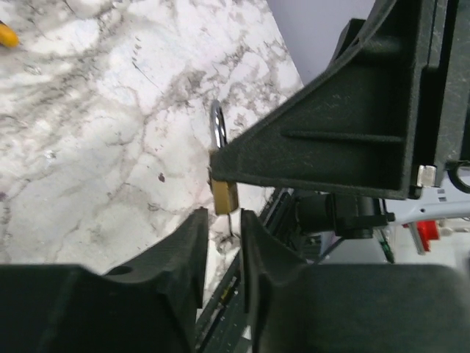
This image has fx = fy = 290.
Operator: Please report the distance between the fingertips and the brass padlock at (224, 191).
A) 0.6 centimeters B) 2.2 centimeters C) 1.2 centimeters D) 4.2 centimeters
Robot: B) 2.2 centimeters
